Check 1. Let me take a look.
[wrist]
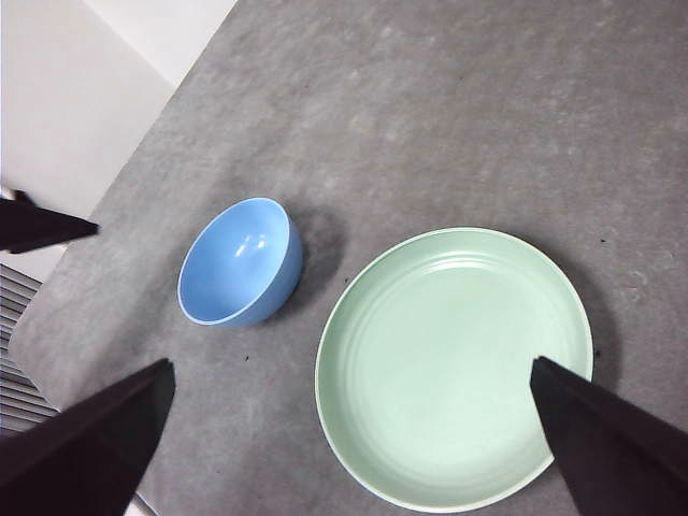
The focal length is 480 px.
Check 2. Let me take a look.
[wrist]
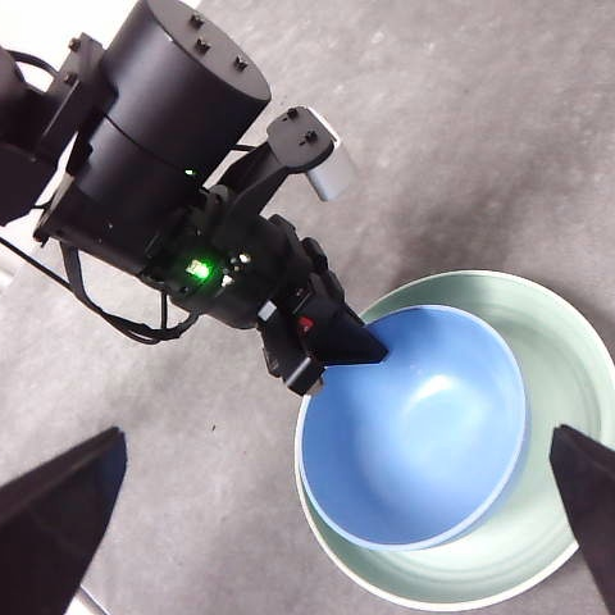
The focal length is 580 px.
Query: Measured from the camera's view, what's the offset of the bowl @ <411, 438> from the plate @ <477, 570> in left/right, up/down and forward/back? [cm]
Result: 3.0 to the left; 6.2 up; 3.8 forward
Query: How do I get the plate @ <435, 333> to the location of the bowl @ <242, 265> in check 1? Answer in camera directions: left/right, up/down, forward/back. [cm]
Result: 18.0 to the left; 4.9 up; 14.3 forward
